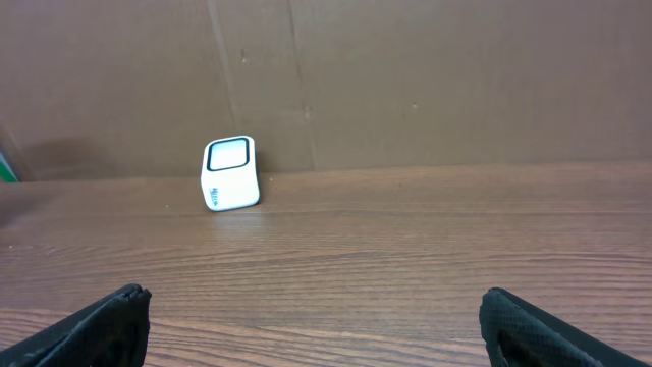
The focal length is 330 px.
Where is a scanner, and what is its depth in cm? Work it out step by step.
Position in the image: (229, 174)
Opposite edges: (201, 177), (256, 170)
Size in pixels = sqrt((256 - 201)^2 + (177 - 170)^2) = 55 px
Real size ≈ 9.1 cm
Distance from the camera = focal length * real size / size in pixels = 330 * 9.1 / 55 = 54.6 cm
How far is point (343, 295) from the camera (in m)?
0.348
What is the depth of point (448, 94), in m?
0.550
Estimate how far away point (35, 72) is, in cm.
70.5
